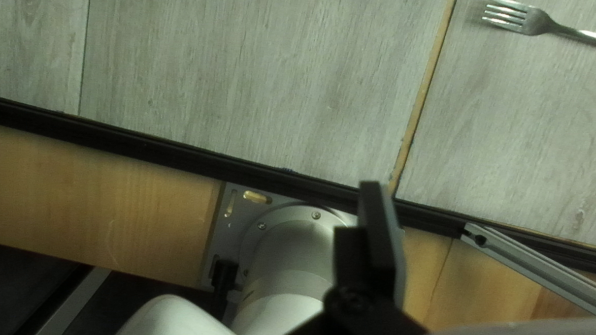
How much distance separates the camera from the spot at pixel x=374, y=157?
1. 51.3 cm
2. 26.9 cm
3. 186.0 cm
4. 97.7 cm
1. 51.3 cm

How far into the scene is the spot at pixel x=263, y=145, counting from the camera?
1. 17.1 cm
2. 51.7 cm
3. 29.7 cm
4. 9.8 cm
2. 51.7 cm

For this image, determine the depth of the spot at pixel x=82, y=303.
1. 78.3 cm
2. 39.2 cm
1. 78.3 cm

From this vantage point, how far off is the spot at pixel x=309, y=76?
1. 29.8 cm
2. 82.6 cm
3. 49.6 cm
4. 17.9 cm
3. 49.6 cm

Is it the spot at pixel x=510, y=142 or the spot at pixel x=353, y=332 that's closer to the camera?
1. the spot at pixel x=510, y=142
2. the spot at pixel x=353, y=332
2. the spot at pixel x=353, y=332

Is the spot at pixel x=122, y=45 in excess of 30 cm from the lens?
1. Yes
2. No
1. Yes

